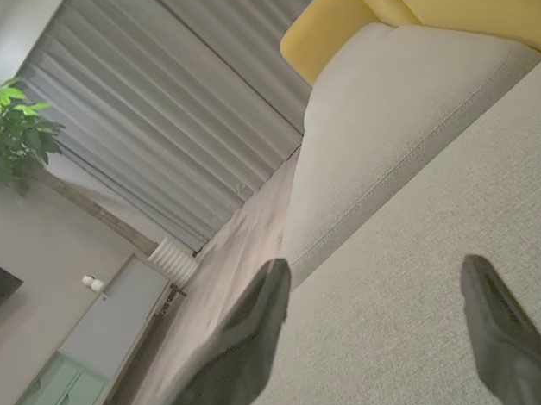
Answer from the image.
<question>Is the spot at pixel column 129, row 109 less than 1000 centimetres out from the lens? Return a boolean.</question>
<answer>true</answer>
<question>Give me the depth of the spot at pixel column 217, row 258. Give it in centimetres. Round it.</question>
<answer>340 centimetres</answer>
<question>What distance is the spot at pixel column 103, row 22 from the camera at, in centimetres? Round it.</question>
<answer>384 centimetres</answer>
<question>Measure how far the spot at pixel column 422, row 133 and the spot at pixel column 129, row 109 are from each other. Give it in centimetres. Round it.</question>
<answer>379 centimetres</answer>
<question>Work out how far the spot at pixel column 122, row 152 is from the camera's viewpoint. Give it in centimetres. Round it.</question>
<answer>424 centimetres</answer>
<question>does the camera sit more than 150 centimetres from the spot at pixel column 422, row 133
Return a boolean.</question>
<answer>false</answer>
